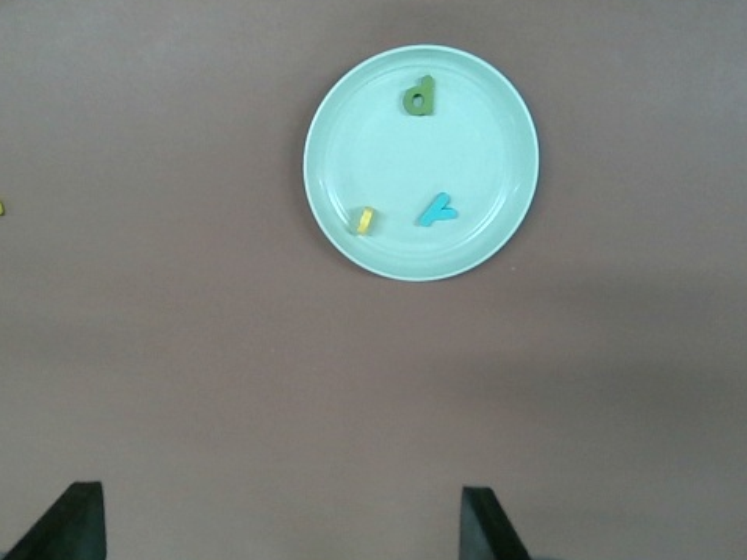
The green plate at (x=465, y=136) — how wide is it in reality (metres)? Digits only.

0.20

